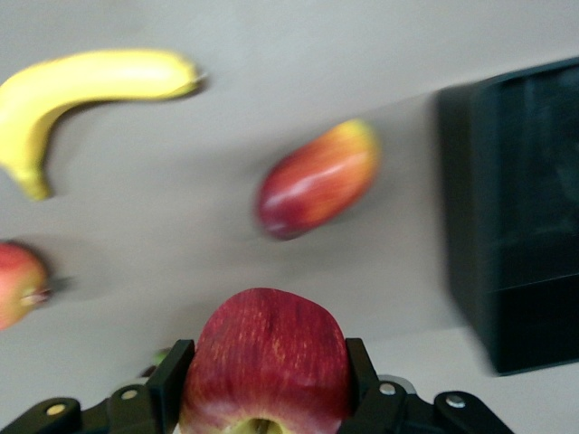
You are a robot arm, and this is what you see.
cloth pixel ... No cloth in this image
